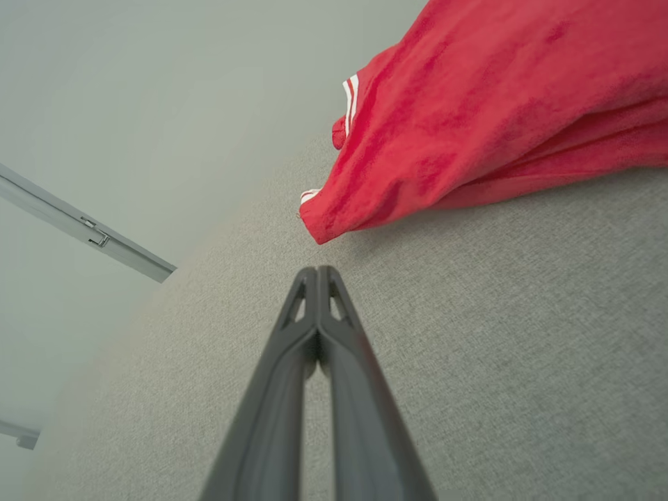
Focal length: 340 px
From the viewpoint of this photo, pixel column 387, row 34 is 650 millimeters away.
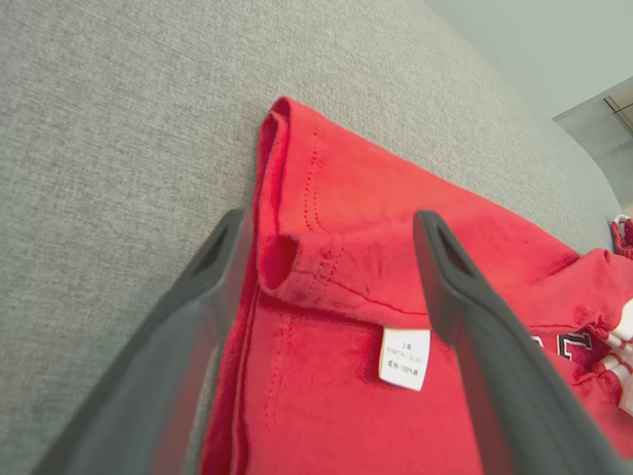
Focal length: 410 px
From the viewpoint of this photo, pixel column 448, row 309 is 82 millimeters away.
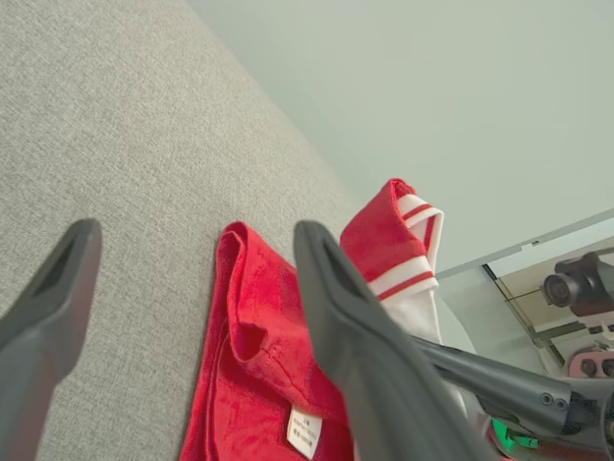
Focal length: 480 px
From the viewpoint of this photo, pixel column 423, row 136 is 889 millimeters away.
